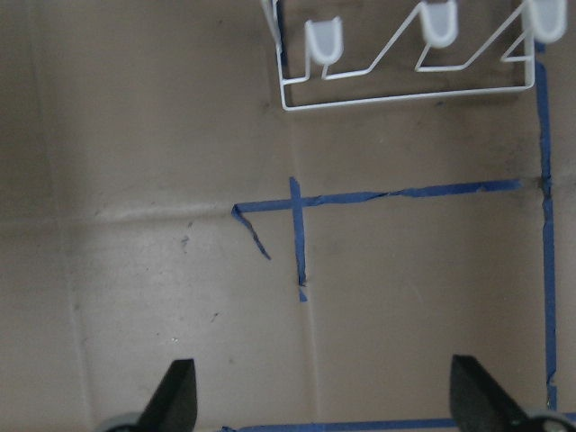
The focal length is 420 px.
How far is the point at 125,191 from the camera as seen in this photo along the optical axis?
431 millimetres

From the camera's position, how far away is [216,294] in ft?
1.430

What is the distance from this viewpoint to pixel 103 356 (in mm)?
452

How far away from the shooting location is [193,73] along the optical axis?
1.358 ft

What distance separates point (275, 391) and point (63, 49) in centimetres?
41.4

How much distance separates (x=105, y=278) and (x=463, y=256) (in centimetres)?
36.9

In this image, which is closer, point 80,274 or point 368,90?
point 368,90

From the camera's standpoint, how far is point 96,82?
42.2 centimetres

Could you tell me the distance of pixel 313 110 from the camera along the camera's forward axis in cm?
40.9

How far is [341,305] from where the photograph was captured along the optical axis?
0.428 metres

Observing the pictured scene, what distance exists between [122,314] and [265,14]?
33.9cm

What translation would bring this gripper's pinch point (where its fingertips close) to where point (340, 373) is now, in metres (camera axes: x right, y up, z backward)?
(0.041, -0.107, -0.275)

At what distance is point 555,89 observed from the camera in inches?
15.36

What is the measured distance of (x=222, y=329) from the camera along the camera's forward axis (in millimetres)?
440

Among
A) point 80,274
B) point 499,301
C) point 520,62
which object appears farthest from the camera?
point 80,274

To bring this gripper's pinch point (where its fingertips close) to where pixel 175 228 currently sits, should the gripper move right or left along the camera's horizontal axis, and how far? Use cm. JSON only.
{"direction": "left", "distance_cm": 12.9}

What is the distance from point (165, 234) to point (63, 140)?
0.142 metres

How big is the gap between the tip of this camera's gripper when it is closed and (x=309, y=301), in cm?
27.1

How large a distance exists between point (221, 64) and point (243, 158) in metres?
0.094

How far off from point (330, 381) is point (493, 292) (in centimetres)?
18.8

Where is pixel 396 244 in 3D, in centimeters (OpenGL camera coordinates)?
(10.6, -2.8, -41.7)

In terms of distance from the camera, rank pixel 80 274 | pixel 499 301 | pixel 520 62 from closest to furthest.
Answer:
pixel 520 62, pixel 499 301, pixel 80 274

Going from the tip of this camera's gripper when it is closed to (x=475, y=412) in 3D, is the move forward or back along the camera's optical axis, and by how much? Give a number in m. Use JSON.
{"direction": "back", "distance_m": 0.035}

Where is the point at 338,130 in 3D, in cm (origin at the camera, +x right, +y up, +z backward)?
(4.8, 8.4, -40.9)

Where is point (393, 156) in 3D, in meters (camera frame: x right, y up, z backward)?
(0.101, 0.058, -0.408)

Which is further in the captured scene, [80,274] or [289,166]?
[80,274]
